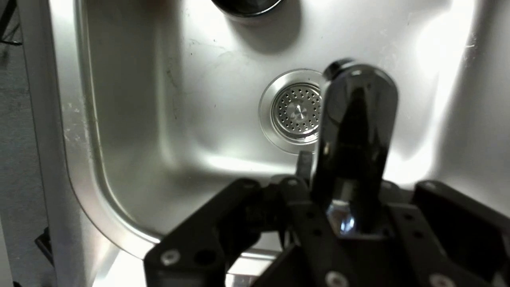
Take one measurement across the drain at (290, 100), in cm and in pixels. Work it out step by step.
True span ≈ 11.5 cm
Endpoints: (286, 150), (293, 70)
Span in pixels = √((293 − 286)² + (150 − 70)²) = 80 px
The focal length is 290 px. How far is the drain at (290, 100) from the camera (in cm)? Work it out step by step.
Depth = focal length × true span / span in pixels = 290 × 11.5 / 80 = 41.7 cm
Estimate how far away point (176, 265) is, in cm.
8.1
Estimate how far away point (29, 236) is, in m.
1.47
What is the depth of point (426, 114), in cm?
41.1
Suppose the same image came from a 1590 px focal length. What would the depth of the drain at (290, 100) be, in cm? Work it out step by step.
Depth = focal length × true span / span in pixels = 1590 × 11.5 / 80 = 228.6 cm
